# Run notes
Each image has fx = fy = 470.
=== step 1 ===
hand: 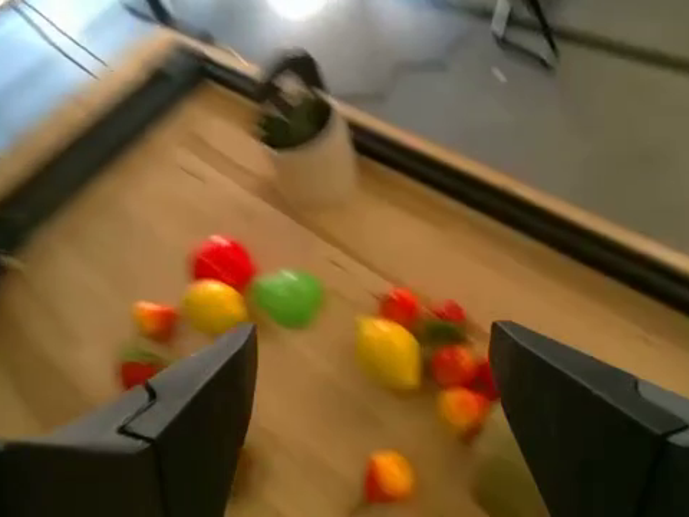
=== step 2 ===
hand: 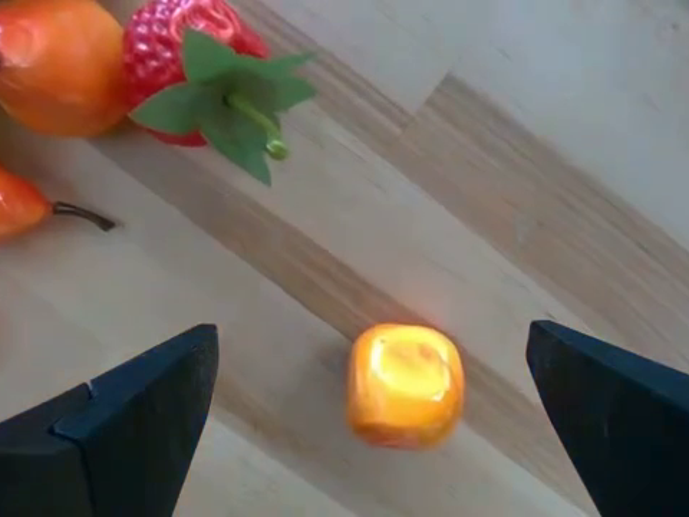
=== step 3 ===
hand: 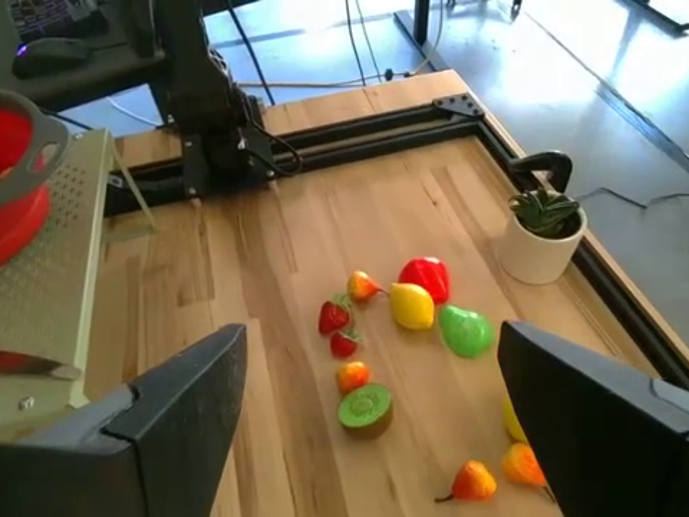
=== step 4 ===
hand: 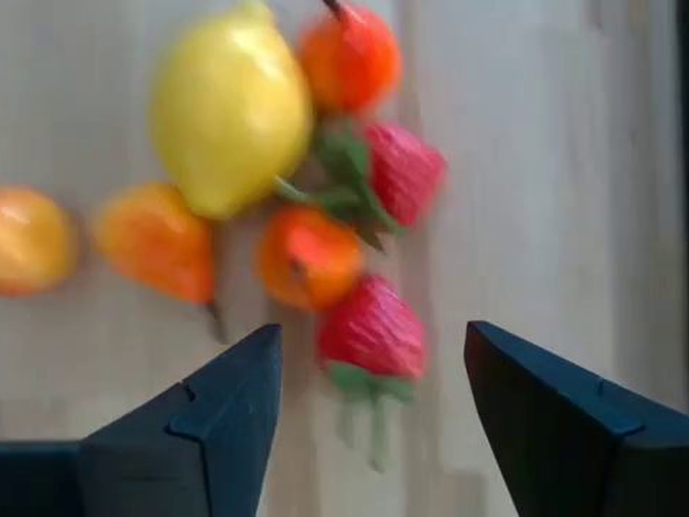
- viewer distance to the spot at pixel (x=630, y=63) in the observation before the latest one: 2398 mm.
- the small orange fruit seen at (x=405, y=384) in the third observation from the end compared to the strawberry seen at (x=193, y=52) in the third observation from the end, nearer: The strawberry.
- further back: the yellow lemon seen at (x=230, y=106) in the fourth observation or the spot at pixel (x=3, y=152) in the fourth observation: The spot at pixel (x=3, y=152) in the fourth observation.
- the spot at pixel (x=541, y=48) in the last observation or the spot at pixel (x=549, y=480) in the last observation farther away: The spot at pixel (x=541, y=48) in the last observation.
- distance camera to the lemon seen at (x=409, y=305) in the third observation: 473 mm.
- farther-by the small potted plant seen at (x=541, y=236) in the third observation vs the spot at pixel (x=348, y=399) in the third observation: 65 mm.
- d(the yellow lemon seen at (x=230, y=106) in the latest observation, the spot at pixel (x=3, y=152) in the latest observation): 87 mm.
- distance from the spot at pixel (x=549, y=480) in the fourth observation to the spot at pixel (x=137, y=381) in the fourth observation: 123 mm.
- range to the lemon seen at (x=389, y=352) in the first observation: 316 mm.
